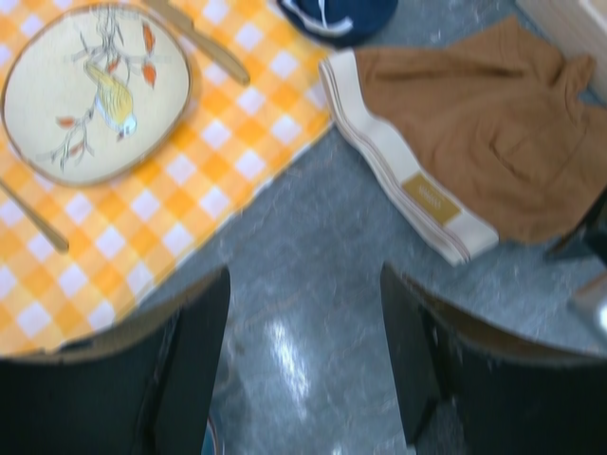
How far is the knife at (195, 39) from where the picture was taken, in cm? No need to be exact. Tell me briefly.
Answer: 40 cm, roughly.
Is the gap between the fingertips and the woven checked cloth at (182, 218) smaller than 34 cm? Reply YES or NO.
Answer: YES
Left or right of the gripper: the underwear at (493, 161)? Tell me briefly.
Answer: Hmm, right.
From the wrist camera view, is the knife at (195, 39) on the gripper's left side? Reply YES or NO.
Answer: YES
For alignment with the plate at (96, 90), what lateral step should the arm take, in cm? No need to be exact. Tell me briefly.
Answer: 22 cm left, more or less.
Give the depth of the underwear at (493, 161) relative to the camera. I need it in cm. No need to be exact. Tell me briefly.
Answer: 34 cm.
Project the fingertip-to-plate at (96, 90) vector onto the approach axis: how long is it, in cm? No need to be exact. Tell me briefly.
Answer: Roughly 28 cm ahead of the tips.
